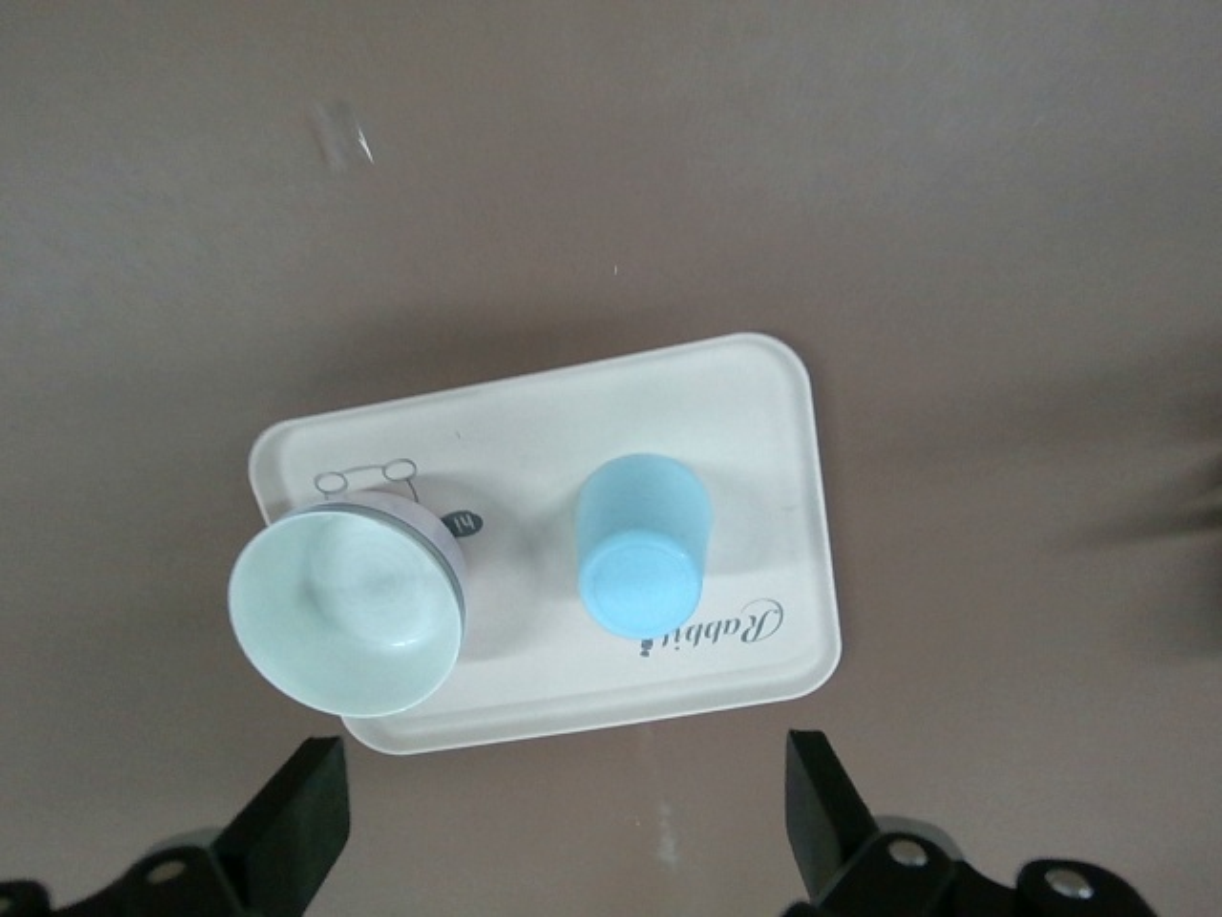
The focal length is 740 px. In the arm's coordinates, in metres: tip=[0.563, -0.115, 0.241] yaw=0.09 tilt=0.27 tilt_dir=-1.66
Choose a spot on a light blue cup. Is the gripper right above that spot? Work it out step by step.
Light blue cup: pixel (642, 507)
Spot straight below the gripper: (619, 422)
Error right in the image ~ 0.014 m
Error up in the image ~ -0.023 m
Image right, in the arm's axes = (cos(yaw), sin(yaw)) = (cos(0.09), sin(0.09)) = (0.996, 0.090)
Image up, in the arm's axes = (-sin(yaw), cos(yaw)) = (-0.090, 0.996)
Move = error right * image right + error up * image up = 0.014 * (0.996, 0.090) + (-0.023) * (-0.090, 0.996) = (0.016, -0.022) m
Target = tip + move = (0.563, -0.115) + (0.016, -0.022) = (0.579, -0.137) m
Distance to move = sqrt(0.016**2 + (-0.022)**2) = 0.027 m
Lined up (within 0.02 m)? 0.027 >= 0.02, so no
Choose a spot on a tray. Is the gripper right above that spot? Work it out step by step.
Tray: pixel (499, 457)
Spot straight below the gripper: (619, 422)
Error right in the image ~ -0.065 m
Error up in the image ~ -0.018 m
Image right, in the arm's axes = (cos(yaw), sin(yaw)) = (cos(0.09), sin(0.09)) = (0.996, 0.090)
Image up, in the arm's axes = (-sin(yaw), cos(yaw)) = (-0.090, 0.996)
Move = error right * image right + error up * image up = -0.065 * (0.996, 0.090) + (-0.018) * (-0.090, 0.996) = (-0.063, -0.024) m
Target = tip + move = (0.563, -0.115) + (-0.063, -0.024) = (0.500, -0.139) m
Distance to move = sqrt((-0.063)**2 + (-0.024)**2) = 0.067 m
Lined up (within 0.02 m)? 0.067 >= 0.02, so no
